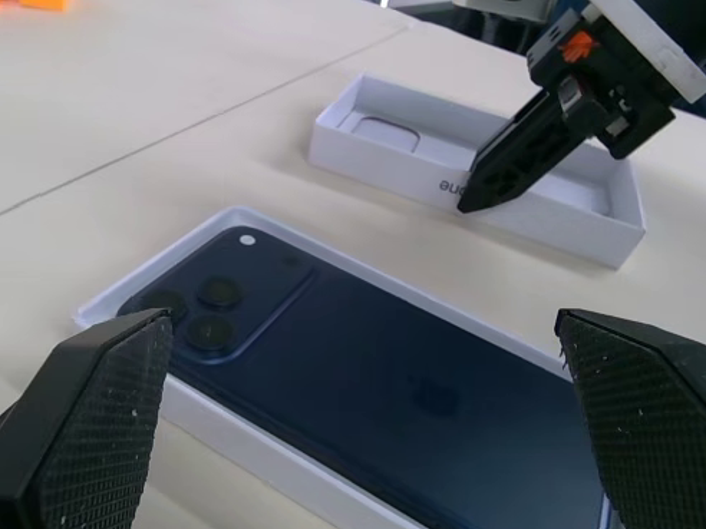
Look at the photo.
Query: between the spot at pixel column 663, row 89 and the spot at pixel column 388, row 175 which is further from camera
Result: I think the spot at pixel column 388, row 175.
Query: Which would the camera see as farther away: the spot at pixel column 289, row 336 or the spot at pixel column 256, row 185?
Result: The spot at pixel column 256, row 185, it's more distant.
Query: Roughly how far is the upturned lid at column 391, row 172 from the spot at pixel column 289, row 336 in the actual scene? A rough figure will do.
Result: Approximately 14 centimetres.
Query: What is the depth value of the upturned lid at column 391, row 172? A rough figure will do.
Result: I'd say 30 centimetres.
Query: Is the distance from the camera to the spot at pixel column 452, row 245 smaller than the distance from the camera to the spot at pixel column 646, row 382? Answer yes or no.
Result: No.
